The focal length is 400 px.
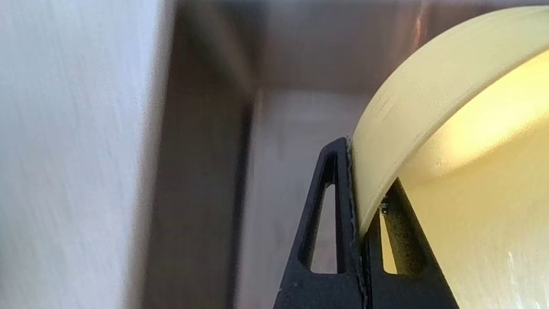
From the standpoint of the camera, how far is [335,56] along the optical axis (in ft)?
1.095

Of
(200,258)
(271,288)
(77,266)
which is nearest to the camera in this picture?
(77,266)

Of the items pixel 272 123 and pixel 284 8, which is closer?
pixel 284 8

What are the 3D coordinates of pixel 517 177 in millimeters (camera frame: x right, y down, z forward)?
(105, 10, 165)

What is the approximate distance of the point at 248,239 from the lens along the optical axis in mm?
428

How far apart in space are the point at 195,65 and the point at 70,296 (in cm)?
15.9

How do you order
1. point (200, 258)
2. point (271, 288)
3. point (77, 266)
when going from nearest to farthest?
point (77, 266)
point (200, 258)
point (271, 288)

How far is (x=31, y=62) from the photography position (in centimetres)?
25.1

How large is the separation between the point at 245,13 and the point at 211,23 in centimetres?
2.5

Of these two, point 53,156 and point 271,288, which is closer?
point 53,156

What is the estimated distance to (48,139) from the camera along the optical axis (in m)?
0.239

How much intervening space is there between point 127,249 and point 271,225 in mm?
223

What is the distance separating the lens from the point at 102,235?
225mm

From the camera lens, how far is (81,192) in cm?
23.1

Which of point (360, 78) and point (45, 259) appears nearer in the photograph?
point (45, 259)

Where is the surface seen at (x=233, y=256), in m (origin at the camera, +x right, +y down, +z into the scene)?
(-0.040, 0.101, 0.396)

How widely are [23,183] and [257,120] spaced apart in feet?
0.819

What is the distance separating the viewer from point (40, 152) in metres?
0.238

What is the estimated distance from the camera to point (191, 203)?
0.944 ft

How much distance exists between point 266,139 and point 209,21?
7.23 inches

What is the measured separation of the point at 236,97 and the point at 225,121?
3.8 cm

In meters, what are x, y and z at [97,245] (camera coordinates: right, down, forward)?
(-0.095, 0.050, 0.224)

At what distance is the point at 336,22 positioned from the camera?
0.286 meters
